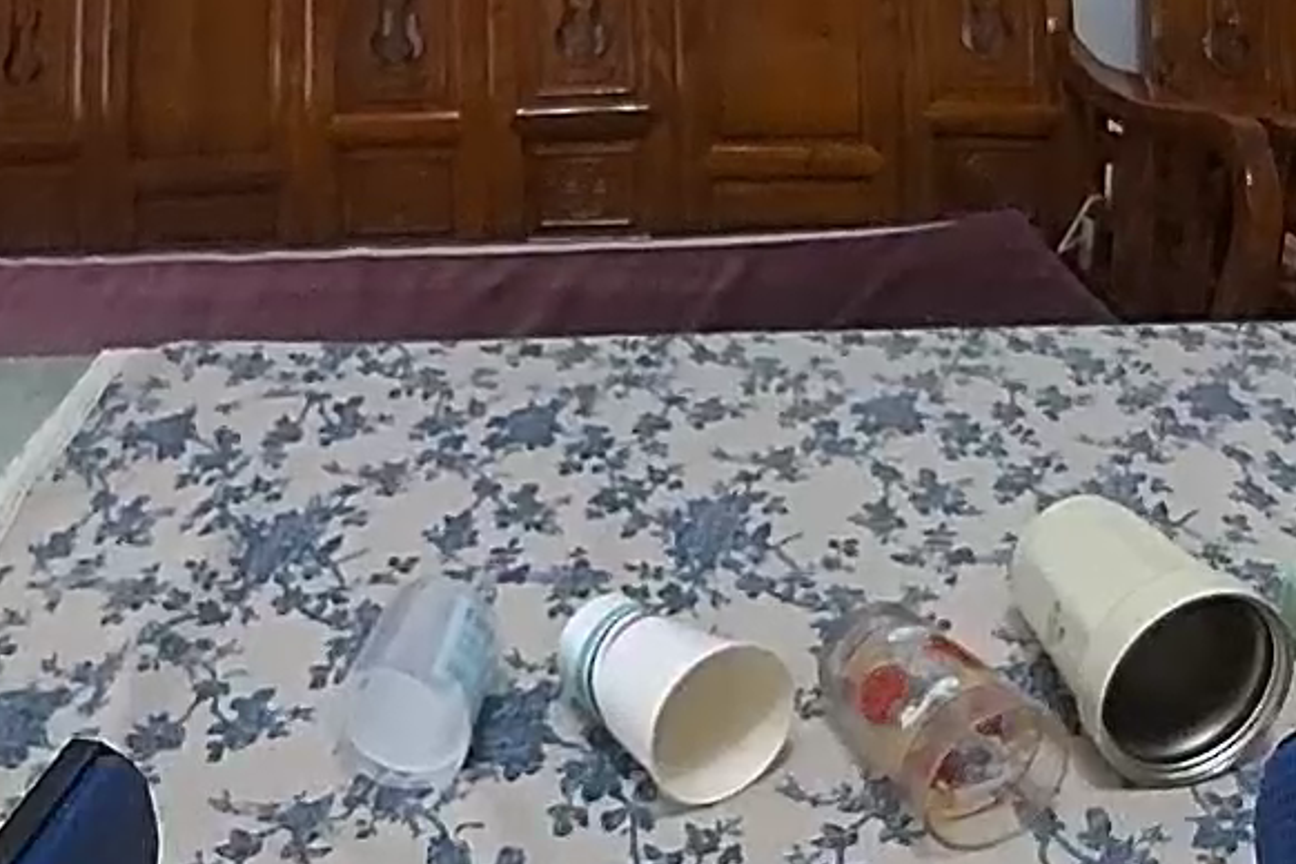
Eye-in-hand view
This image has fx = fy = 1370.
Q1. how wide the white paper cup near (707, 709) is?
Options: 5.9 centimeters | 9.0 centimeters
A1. 5.9 centimeters

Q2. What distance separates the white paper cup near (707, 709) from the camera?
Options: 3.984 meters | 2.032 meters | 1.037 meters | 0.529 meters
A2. 0.529 meters

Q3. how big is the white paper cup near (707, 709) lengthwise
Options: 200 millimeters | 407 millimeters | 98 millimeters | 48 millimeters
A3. 98 millimeters

